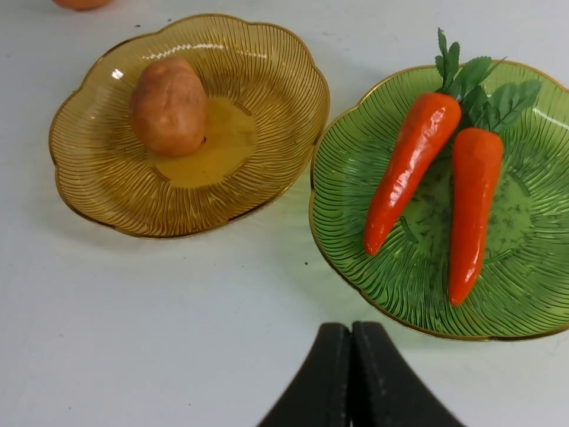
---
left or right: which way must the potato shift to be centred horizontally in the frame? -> Right
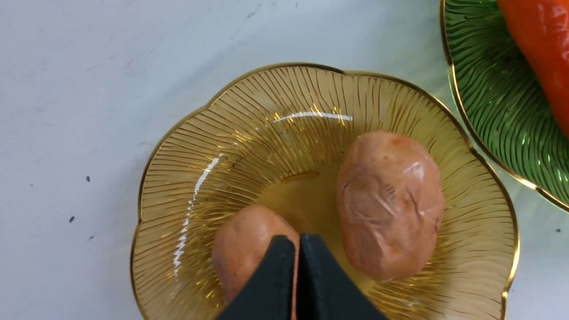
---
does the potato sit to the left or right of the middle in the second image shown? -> Right
